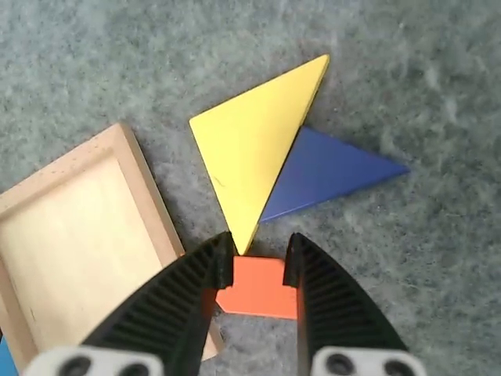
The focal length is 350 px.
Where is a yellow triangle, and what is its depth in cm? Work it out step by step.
Pixel: (244, 136)
Endpoints: (196, 116), (286, 155)
Span in pixels = sqrt((286 - 196)**2 + (155 - 116)**2) = 98 px
Physical span ~ 4.7 cm
Depth = focal length * physical span / span in pixels = 350 * 4.7 / 98 = 16.8 cm
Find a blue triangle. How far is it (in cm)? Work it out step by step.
Pixel: (324, 168)
Endpoints: (312, 129), (334, 197)
Span in pixels = sqrt((334 - 312)**2 + (197 - 129)**2) = 71 px
Physical span ~ 3.1 cm
Depth = focal length * physical span / span in pixels = 350 * 3.1 / 71 = 15.3 cm
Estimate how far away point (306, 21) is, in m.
0.160
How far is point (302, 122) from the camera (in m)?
0.158
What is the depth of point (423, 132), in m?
0.147
